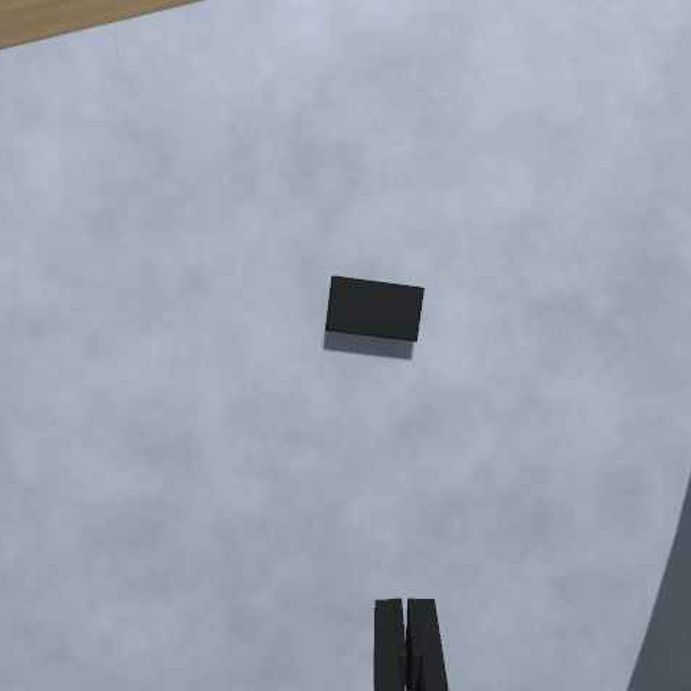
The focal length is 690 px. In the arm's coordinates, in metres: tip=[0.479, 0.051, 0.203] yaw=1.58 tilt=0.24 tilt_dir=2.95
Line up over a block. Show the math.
Block: at (375, 308)
Where the gripper would land: (350, 396)
Gap right in the picture ≈ 0.012 m
Gap up in the picture ≈ 0.050 m
Picture right, in the arm's axes = (cos(yaw), sin(yaw)) = (cos(1.58), sin(1.58)) = (-0.009, 1.000)
Picture up, in the arm's axes = (-sin(yaw), cos(yaw)) = (-1.000, -0.009)
Move = gap right × picture right + gap up × picture up = 0.012 × (-0.009, 1.000) + 0.050 × (-1.000, -0.009) = (-0.050, 0.012) m
Target = tip + move = (0.479, 0.051) + (-0.050, 0.012) = (0.429, 0.063) m
Length of the move = √((-0.050)² + 0.012²) = 0.051 m
Already lined up (within 0.02 m)? 0.051 ≥ 0.02, so no
